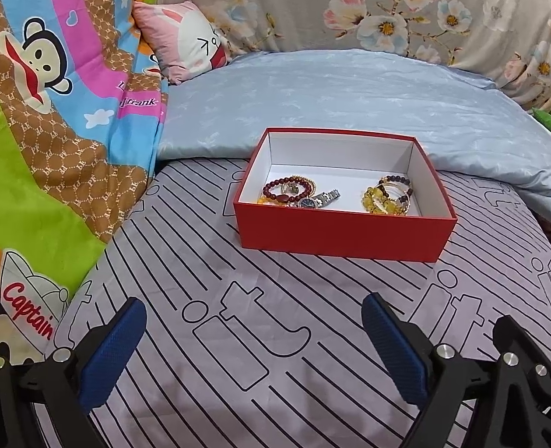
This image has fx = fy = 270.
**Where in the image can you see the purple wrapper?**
I can't see the purple wrapper here.

**From where the camera sits, does pixel column 312, row 364 lie nearer than the silver watch? True or false?**
True.

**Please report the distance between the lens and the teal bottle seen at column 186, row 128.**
I don't see any teal bottle in this image.

**Locate the red box and estimate the distance from the camera (centimeters).**
column 341, row 236, 26.3 cm

**Identify whichever of pixel column 39, row 330 and the light blue duvet seen at column 361, row 105 lies farther from the camera.**
Between pixel column 39, row 330 and the light blue duvet seen at column 361, row 105, the object deeper in the scene is the light blue duvet seen at column 361, row 105.

**Is it the case that pixel column 280, row 249 is closer to the camera than the pink bunny cushion? True or false?**
True.

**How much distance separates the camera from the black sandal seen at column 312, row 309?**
I don't see any black sandal in this image.

